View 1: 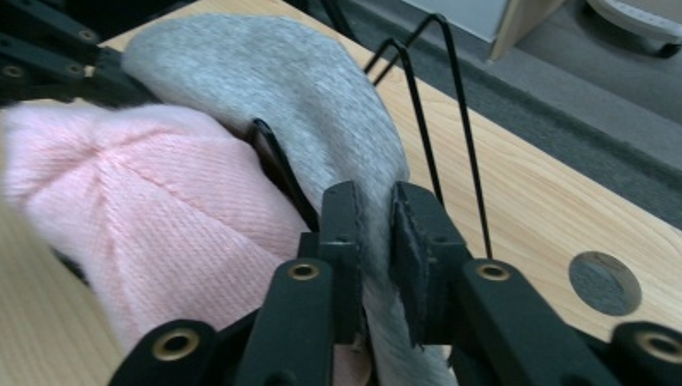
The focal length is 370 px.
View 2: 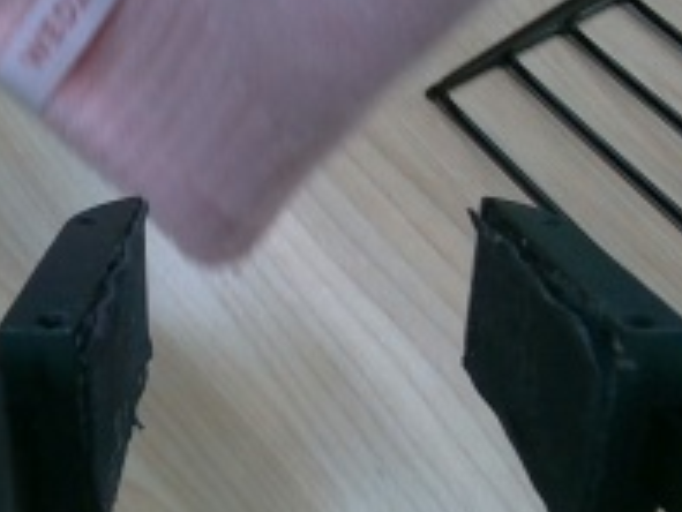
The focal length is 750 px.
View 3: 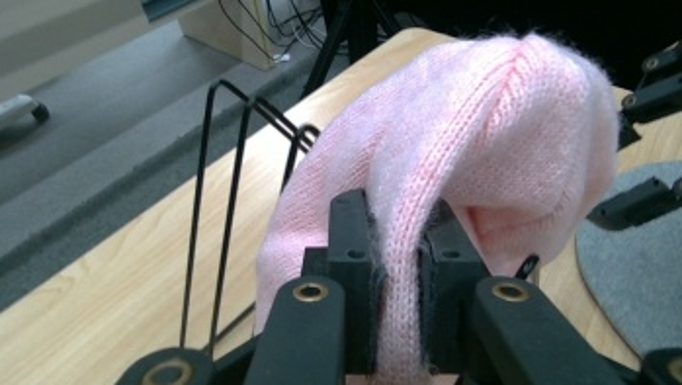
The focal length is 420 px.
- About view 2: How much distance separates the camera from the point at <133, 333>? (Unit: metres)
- ~0.09 m
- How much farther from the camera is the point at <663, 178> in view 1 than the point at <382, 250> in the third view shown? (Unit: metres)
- 0.96 m
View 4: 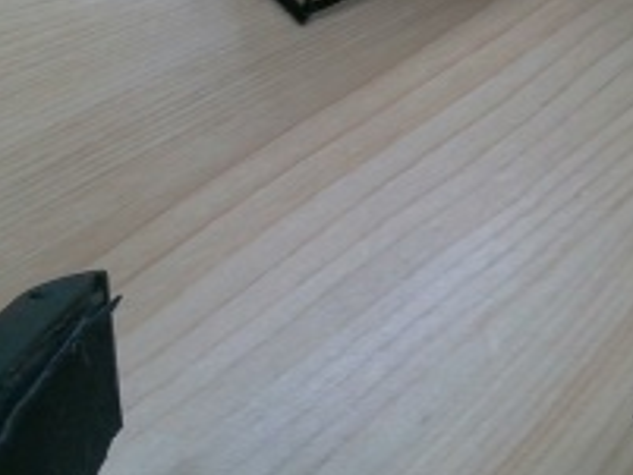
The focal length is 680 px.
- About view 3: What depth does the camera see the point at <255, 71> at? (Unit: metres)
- ~1.66 m
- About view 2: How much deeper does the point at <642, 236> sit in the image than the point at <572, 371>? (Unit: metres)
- ~0.17 m
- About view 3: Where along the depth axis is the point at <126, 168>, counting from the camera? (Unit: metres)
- ~1.32 m
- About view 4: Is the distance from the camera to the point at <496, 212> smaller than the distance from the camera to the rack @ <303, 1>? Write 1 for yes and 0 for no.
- 1
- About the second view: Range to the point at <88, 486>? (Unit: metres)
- ~0.07 m
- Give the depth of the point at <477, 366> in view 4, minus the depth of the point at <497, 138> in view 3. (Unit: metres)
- 0.06 m
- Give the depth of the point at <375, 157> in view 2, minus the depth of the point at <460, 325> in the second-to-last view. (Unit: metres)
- 0.18 m
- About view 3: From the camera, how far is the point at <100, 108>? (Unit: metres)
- ~1.56 m
